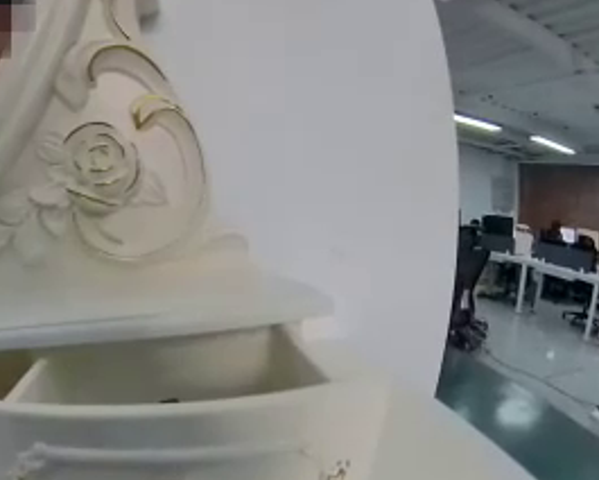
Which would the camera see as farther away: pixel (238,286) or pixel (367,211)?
Pixel (367,211).

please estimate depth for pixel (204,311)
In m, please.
0.165m.

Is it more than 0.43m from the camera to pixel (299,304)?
No.

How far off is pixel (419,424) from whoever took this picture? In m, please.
0.236m.

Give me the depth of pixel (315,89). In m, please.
0.347m.

